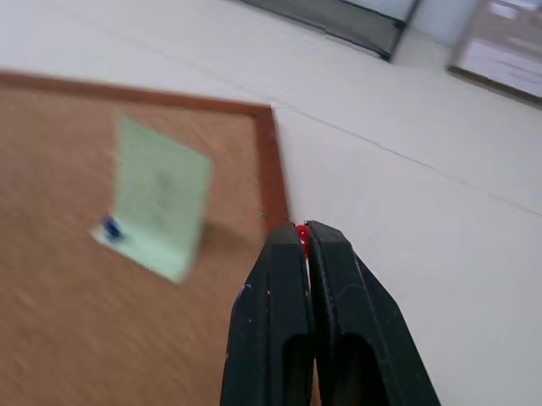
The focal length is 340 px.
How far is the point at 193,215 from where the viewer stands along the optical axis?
0.158 meters

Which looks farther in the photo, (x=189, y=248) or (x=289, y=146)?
(x=289, y=146)

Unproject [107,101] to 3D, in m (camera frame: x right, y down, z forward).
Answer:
(-0.121, -0.078, 0.250)

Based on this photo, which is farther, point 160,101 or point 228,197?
point 160,101

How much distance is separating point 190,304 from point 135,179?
0.065 meters

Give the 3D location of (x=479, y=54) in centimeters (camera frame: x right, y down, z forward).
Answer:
(28.9, -20.3, 44.7)

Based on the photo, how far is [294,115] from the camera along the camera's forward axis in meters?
0.309

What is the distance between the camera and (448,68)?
0.477m

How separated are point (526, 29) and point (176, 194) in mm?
520

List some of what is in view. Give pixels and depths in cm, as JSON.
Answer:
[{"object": "note", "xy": [160, 195], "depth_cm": 15.6}]

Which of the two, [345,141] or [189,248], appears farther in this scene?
[345,141]

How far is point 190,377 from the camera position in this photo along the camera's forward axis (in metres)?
0.136

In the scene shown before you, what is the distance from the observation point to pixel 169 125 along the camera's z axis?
0.803 feet

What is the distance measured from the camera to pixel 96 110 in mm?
240

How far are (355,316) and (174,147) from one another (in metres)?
0.106

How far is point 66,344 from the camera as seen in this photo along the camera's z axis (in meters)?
0.135

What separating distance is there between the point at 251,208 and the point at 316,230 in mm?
121

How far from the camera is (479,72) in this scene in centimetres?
45.2
